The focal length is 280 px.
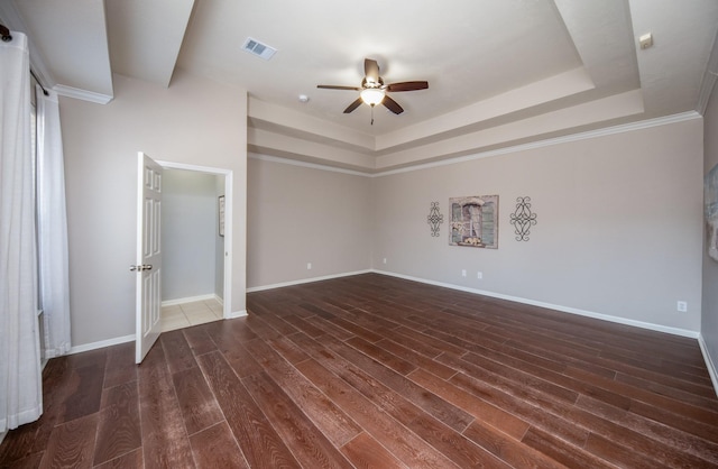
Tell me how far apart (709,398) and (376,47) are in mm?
4275

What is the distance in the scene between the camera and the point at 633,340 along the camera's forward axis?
336 centimetres

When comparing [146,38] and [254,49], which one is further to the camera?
[254,49]

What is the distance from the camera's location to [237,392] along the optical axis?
233cm

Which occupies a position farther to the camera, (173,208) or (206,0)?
(173,208)

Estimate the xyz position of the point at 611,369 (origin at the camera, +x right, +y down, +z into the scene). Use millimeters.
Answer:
(2420, 1293, 2701)

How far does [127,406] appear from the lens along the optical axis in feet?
7.04

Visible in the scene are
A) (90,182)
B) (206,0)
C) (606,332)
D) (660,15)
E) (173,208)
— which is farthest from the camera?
(173,208)

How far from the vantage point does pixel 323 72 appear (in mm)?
3479

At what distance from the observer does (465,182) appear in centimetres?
561

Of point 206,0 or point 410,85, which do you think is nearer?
point 206,0

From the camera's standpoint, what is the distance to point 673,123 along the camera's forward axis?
138 inches

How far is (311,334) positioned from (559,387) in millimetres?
2538

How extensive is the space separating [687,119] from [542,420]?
408 cm

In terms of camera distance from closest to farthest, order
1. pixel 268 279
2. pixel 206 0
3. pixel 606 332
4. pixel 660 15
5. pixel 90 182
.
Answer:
pixel 660 15
pixel 206 0
pixel 90 182
pixel 606 332
pixel 268 279

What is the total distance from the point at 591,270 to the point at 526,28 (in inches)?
135

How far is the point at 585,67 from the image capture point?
2984mm

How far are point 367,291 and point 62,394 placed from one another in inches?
167

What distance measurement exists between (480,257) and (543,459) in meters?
4.02

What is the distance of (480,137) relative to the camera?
16.0ft

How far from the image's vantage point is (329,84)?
3.80 m

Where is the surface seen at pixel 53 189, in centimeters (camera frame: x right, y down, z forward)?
(-300, -45, 278)

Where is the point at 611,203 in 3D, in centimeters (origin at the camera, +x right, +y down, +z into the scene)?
(357, -44, 398)
